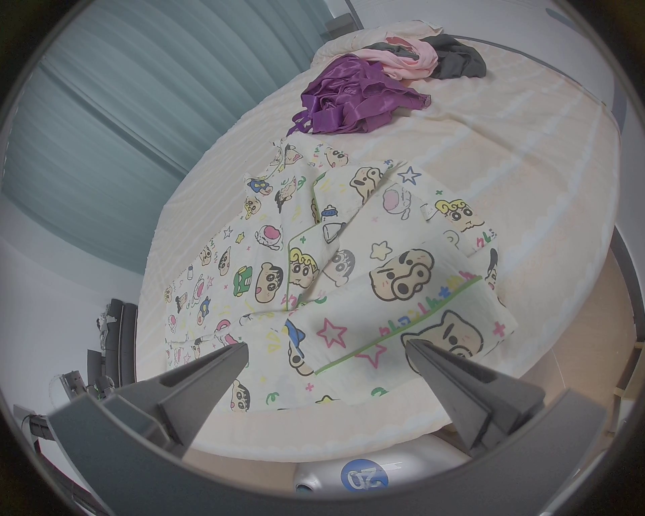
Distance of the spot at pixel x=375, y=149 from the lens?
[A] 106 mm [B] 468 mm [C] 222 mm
C
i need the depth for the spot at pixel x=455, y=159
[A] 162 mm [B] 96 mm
A
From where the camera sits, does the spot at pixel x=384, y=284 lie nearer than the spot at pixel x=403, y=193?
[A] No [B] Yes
B
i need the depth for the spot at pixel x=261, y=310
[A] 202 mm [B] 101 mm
A
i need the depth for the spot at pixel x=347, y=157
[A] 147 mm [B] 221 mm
B
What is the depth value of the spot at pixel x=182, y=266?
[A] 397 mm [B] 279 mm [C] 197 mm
A
